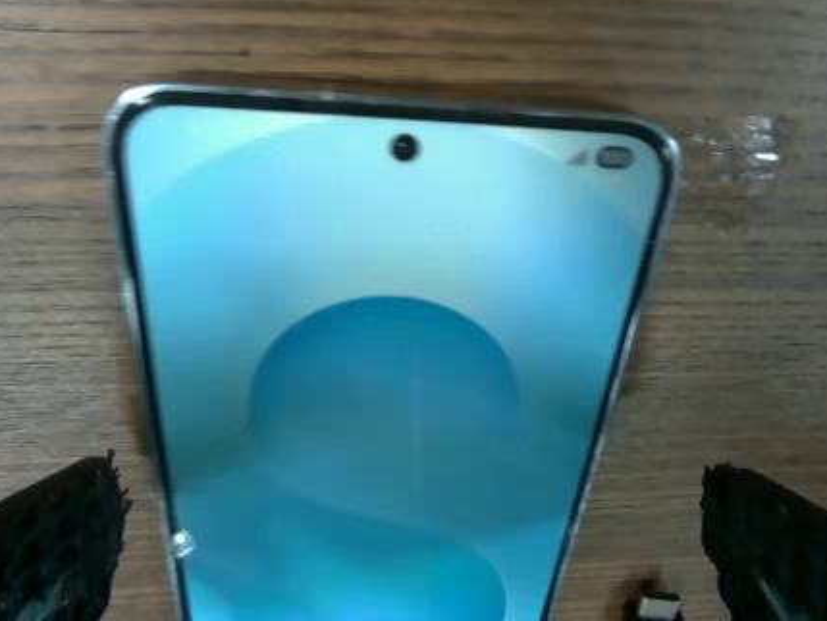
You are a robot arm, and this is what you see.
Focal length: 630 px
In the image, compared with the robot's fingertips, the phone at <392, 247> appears higher.
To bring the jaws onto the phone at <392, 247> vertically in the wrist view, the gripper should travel 3.9 centimetres up.
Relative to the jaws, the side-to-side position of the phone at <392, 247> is 0.3 centimetres to the left.
